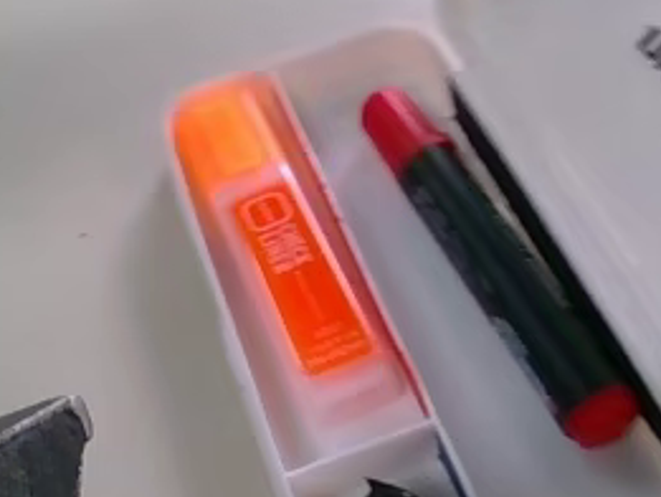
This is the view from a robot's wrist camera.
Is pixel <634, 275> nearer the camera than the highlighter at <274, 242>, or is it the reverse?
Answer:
pixel <634, 275>
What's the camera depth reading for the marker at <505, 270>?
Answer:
approximately 238 mm
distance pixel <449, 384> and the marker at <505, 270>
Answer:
approximately 30 mm
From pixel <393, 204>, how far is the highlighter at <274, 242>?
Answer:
approximately 41 mm
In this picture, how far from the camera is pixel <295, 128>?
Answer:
approximately 287 mm
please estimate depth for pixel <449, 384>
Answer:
approximately 237 mm
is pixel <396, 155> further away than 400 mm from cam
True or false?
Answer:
false
